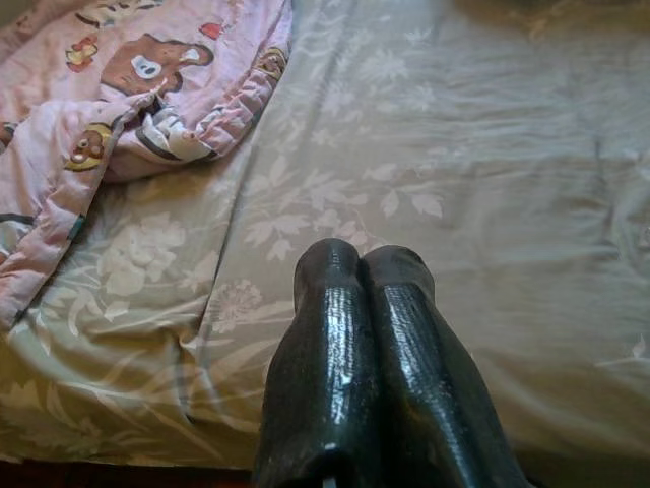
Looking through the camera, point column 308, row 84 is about 26 inches away.
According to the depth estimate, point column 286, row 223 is 19 inches from the camera.
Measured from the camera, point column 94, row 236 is 21 inches away.
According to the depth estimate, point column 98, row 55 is 32 inches from the camera.
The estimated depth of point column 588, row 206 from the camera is 17 inches.
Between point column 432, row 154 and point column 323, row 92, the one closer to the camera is point column 432, row 154.
